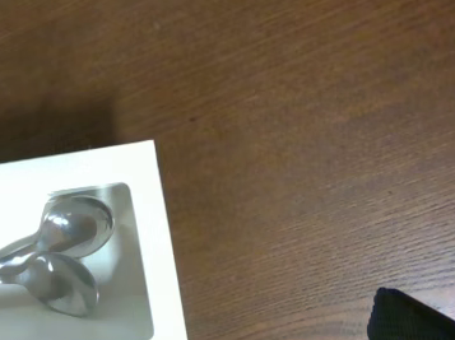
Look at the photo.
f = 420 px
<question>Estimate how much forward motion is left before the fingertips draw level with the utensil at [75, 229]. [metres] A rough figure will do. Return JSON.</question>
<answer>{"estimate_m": 0.16}</answer>
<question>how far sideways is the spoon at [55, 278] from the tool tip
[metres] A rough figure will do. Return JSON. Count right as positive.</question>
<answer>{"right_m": -0.08}</answer>
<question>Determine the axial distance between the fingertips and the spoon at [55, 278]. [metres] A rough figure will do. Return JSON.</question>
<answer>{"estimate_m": 0.15}</answer>
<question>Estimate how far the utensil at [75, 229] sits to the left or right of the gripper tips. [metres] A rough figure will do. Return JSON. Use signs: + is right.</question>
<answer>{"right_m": -0.06}</answer>
